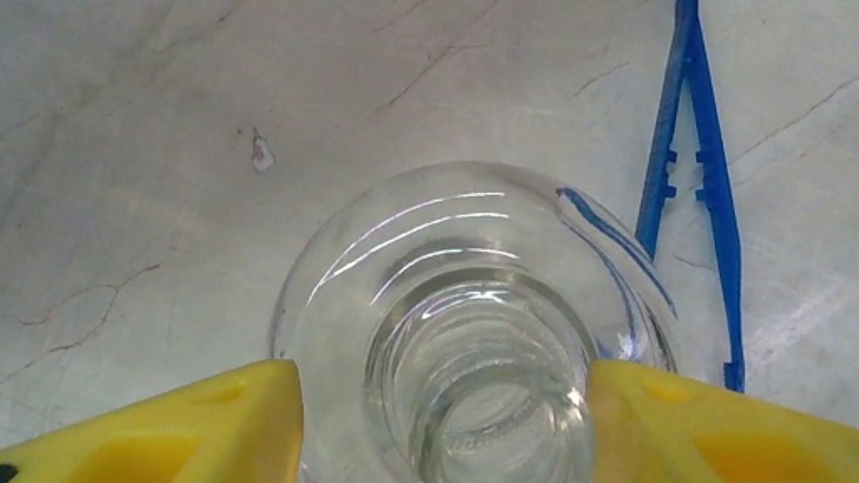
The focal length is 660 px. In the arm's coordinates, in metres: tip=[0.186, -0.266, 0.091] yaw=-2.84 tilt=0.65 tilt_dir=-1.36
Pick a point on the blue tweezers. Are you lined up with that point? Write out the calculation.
Blue tweezers: pixel (688, 64)
Going straight down, the gripper lands at: (422, 342)
Gap right in the image ≈ 0.070 m
Gap up in the image ≈ 0.071 m
Image right, in the arm's axes = (cos(yaw), sin(yaw)) = (cos(-2.84), sin(-2.84)) = (-0.955, -0.297)
Image up, in the arm's axes = (-sin(yaw), cos(yaw)) = (0.297, -0.955)
Move = gap right · image right + gap up · image up = 0.070 · (-0.955, -0.297) + 0.071 · (0.297, -0.955) = (-0.046, -0.089) m
Goal = tip + move = (0.186, -0.266) + (-0.046, -0.089) = (0.140, -0.355) m
Distance to move = √((-0.046)² + (-0.089)²) = 0.100 m
Lined up (within 0.02 m)? 0.100 ≥ 0.02, so no
